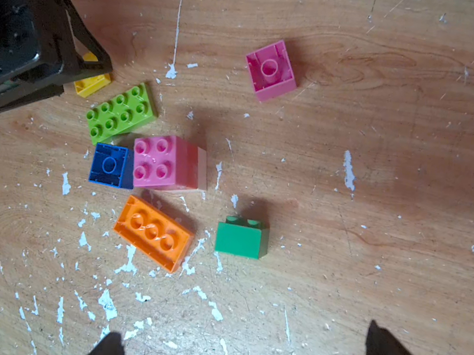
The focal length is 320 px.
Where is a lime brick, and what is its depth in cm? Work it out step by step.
Location: (121, 112)
Edge pixels: (89, 129), (150, 100)
Apparent size = √((150 − 89)² + (129 − 100)²) = 68 px
True size ≈ 6.1 cm
Distance = focal length × true size ÷ apparent size = 320 × 6.1 ÷ 68 = 28.7 cm
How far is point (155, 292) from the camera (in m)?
0.267
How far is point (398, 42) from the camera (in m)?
0.248
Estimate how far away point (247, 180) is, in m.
0.262
